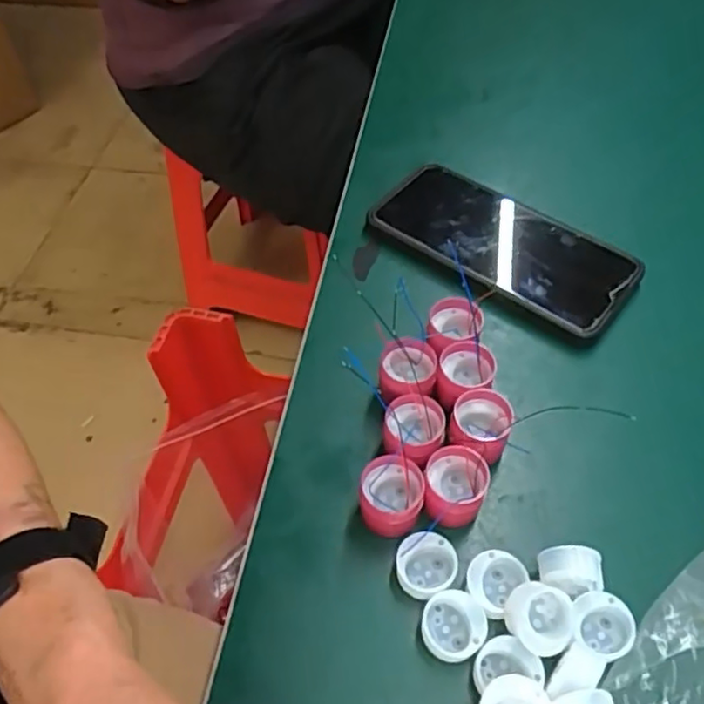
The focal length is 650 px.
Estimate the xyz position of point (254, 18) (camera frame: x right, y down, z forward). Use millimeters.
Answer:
(-117, -401, 786)

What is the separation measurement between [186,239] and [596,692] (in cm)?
99.9

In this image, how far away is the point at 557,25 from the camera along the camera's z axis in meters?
0.65

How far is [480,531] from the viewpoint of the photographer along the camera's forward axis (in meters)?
0.32

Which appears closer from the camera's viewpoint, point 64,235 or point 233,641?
point 233,641

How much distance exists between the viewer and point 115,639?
23.1cm

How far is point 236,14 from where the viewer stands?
77.3 cm

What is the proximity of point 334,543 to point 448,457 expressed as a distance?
2.72 inches

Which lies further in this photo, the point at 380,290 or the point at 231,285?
the point at 231,285

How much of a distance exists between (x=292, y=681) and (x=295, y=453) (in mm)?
106

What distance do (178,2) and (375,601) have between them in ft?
2.27

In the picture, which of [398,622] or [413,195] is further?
[413,195]

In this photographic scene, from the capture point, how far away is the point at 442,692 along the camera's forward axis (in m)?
0.27

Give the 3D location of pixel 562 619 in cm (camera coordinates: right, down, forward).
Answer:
(9.0, 11.5, 28.1)

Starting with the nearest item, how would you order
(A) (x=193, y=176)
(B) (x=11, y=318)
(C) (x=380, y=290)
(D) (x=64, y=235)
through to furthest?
(C) (x=380, y=290), (A) (x=193, y=176), (B) (x=11, y=318), (D) (x=64, y=235)

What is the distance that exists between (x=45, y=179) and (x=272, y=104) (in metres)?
1.04

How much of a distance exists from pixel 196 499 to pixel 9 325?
2.406 feet

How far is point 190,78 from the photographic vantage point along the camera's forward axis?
80.6 centimetres

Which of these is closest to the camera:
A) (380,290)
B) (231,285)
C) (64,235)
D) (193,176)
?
(380,290)

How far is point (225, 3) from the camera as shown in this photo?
75.3 centimetres

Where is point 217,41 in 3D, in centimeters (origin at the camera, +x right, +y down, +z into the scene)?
(-16.4, -37.7, 79.5)

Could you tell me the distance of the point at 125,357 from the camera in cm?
128.6

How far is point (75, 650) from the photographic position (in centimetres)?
22.6
